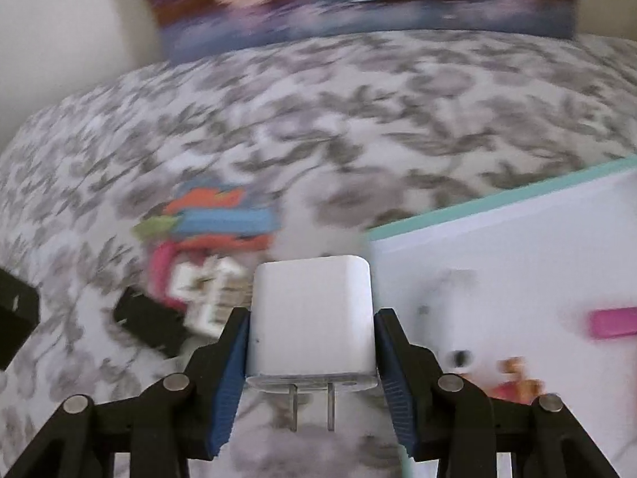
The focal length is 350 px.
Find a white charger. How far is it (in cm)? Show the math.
Pixel: (311, 319)
Edge pixels: (248, 349), (374, 341)
Size in the image = √((374 - 248)² + (349 - 341)²) = 126 px
Actual size ≈ 4.0 cm
Depth = focal length × actual size / size in the image = 350 × 4.0 / 126 = 11.1 cm
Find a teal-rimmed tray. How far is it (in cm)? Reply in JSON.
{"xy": [518, 205], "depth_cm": 21.3}
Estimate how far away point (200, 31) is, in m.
0.43
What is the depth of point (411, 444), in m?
0.07
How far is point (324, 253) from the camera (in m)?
0.24
